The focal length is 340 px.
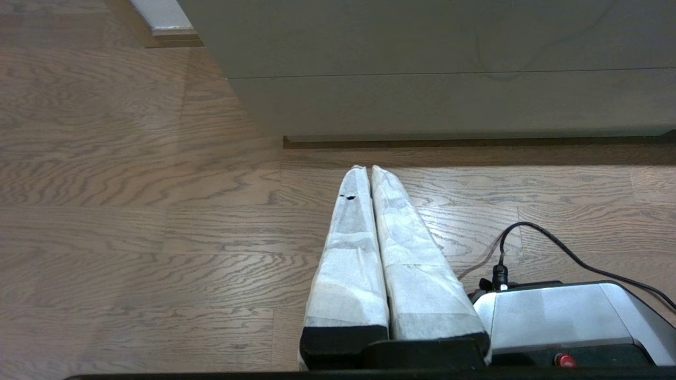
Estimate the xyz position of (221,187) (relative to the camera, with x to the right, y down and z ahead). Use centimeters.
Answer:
(-32.3, -2.3, 93.7)

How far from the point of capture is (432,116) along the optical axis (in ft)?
2.520

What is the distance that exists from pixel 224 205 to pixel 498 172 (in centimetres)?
73.7

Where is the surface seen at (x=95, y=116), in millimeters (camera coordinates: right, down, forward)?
(-723, -233, 1009)

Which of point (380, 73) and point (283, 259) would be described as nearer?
point (380, 73)

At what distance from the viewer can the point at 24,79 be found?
3.453 feet

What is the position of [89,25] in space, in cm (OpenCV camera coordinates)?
(-80.9, -55.2, 110.2)

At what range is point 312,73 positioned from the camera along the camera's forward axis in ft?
1.998

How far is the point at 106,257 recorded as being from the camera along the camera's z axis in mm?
897

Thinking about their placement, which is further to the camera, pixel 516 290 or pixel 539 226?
pixel 539 226

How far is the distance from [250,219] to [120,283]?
0.367 meters

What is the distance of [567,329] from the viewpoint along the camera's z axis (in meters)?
0.579

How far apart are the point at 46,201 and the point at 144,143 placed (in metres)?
0.303

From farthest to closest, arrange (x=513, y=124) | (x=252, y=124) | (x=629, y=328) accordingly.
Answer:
1. (x=252, y=124)
2. (x=513, y=124)
3. (x=629, y=328)

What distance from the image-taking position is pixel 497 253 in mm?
862

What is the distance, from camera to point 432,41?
0.524 metres

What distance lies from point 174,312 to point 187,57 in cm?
74.5

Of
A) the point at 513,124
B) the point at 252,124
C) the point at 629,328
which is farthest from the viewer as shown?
the point at 252,124

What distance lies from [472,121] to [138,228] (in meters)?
0.890

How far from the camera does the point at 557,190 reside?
2.946 feet

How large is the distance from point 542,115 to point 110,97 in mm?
1172

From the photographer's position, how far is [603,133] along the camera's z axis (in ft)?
2.848

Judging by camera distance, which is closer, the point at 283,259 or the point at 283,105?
the point at 283,105
